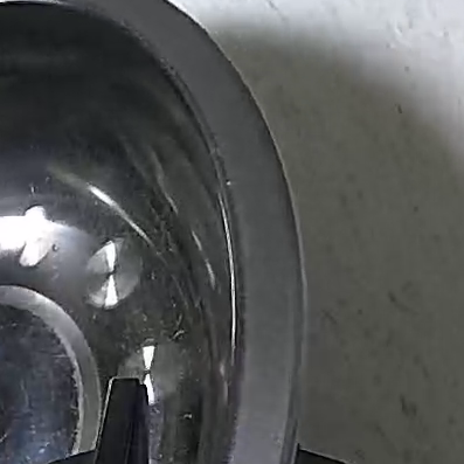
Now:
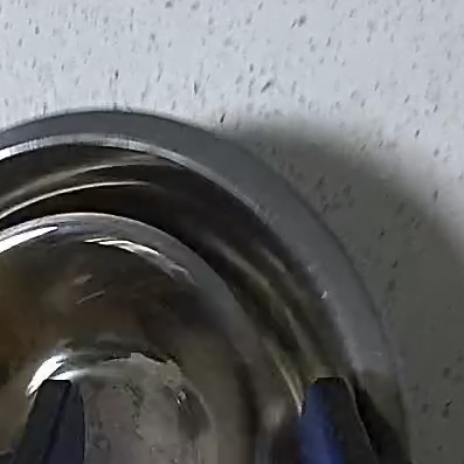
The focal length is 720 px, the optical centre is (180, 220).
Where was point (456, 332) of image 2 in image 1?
[407, 256]
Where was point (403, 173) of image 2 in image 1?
[369, 86]
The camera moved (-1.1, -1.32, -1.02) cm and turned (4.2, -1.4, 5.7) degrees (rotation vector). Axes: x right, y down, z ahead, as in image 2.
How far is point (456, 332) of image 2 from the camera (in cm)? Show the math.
Same point in image 1: (407, 256)
Lens distortion: too large to triangulate
Depth by eye ≈ 16.5 cm
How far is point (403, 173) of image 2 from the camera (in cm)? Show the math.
Same point in image 1: (369, 86)
Lens distortion: too large to triangulate
Depth by eye ≈ 18.7 cm
